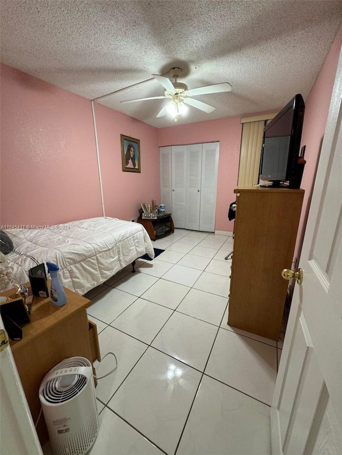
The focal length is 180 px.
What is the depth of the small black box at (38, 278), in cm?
102.0
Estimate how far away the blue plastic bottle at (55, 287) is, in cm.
95.0
